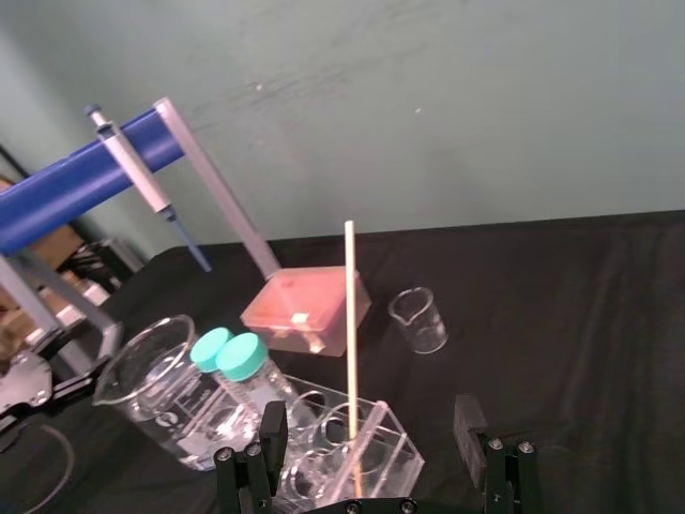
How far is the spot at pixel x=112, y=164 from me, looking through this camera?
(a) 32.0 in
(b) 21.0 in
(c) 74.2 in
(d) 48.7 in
b
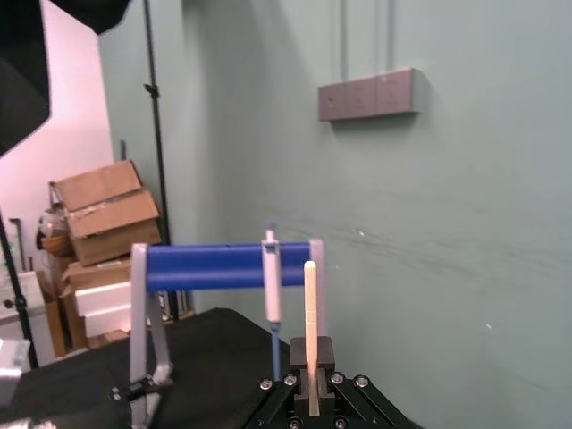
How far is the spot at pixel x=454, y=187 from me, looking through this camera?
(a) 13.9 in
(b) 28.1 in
b
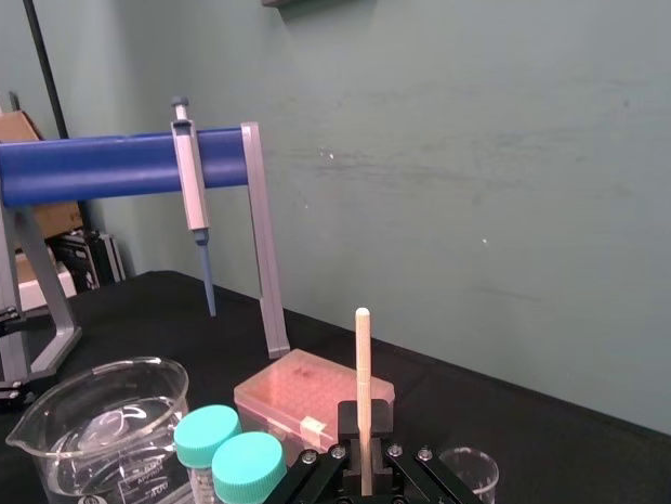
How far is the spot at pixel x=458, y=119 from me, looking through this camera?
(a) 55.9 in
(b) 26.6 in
b
